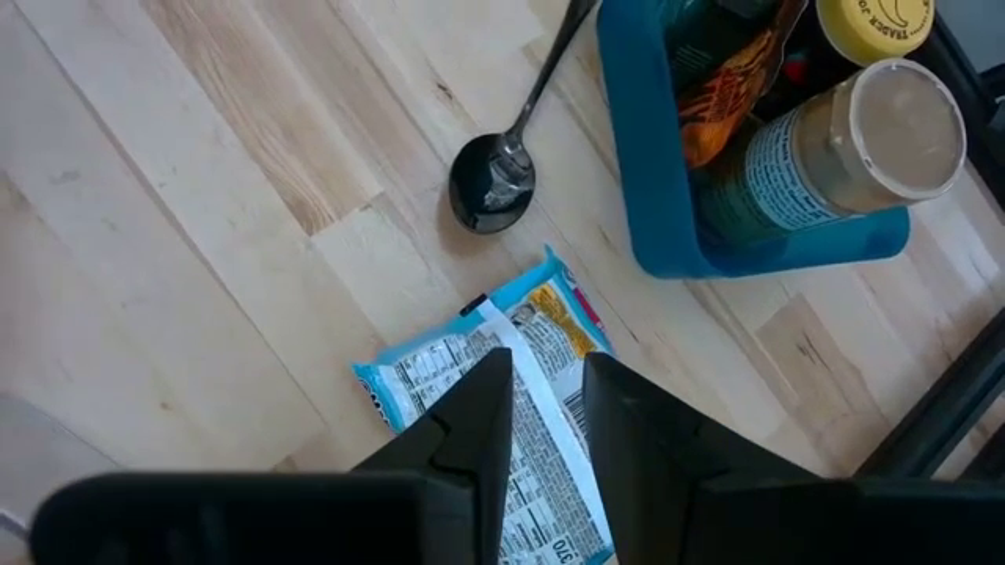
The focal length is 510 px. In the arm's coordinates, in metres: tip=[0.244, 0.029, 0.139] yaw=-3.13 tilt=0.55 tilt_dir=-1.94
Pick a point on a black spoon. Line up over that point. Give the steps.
Black spoon: pixel (493, 178)
Spot straight below the gripper: (454, 366)
Gap right in the picture ~ 0.014 m
Gap up in the picture ~ 0.090 m
Picture right, in the arm's axes = (cos(yaw), sin(yaw)) = (cos(-3.13), sin(-3.13)) = (-1.000, -0.012)
Picture up, in the arm's axes = (-sin(yaw), cos(yaw)) = (0.012, -1.000)
Move = gap right * picture right + gap up * picture up = 0.014 * (-1.000, -0.012) + 0.090 * (0.012, -1.000) = (-0.013, -0.090) m
New position = tip + move = (0.244, 0.029) + (-0.013, -0.090) = (0.231, -0.061) m
Length of the move = sqrt((-0.013)**2 + (-0.090)**2) = 0.091 m
Lined up before moving (within 0.02 m)? 0.091 >= 0.02, so no
